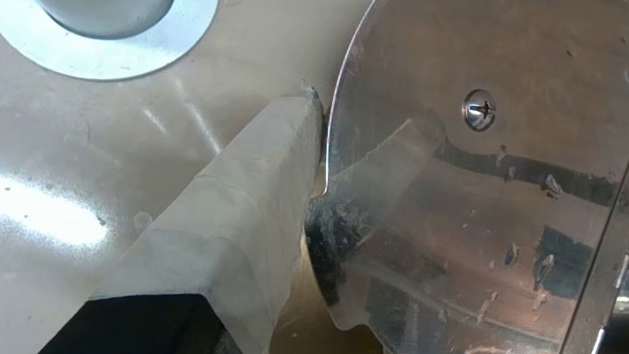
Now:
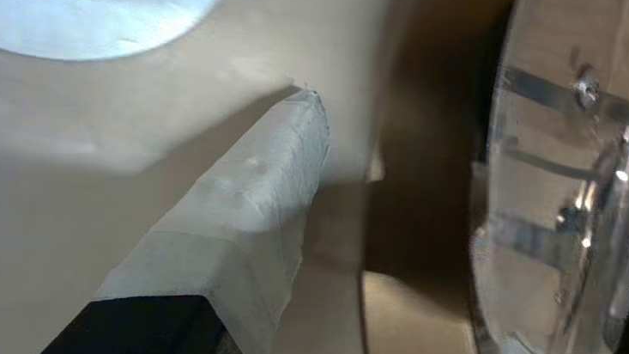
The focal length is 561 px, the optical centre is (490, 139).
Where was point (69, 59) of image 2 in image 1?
[84, 78]
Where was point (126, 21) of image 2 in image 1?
[126, 56]
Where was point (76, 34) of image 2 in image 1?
[92, 62]
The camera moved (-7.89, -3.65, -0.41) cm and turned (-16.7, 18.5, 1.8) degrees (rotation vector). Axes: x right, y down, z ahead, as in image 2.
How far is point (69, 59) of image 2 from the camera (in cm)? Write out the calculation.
Match in image 1: (84, 78)
Lens distortion: small
With the camera's turn undone = (84, 78) rotated by (16.7, -18.5, -1.8) degrees = (-371, -141)
Disparity in x = -371 - 69 = -440 px
Pixels from centre = -371 - 490 = -861 px
Depth = (focal length * move right - pixels from centre * move ahead) / disparity = (561 * (-7.89) - (-861) * (-0.41)) / (-440) = (-4426.29 - 353.01) / (-440) = -4779.3 / (-440) = 10.9 cm
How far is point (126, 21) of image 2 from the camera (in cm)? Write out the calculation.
Match in image 1: (126, 56)
Lens distortion: small
With the camera's turn undone = (126, 56) rotated by (16.7, -18.5, -1.8) degrees = (-295, -173)
Disparity in x = -295 - 126 = -421 px
Pixels from centre = -295 - 490 = -785 px
Depth = (focal length * move right - pixels from centre * move ahead) / disparity = (561 * (-7.89) - (-785) * (-0.41)) / (-421) = (-4426.29 - 321.85) / (-421) = -4748.14 / (-421) = 11.3 cm
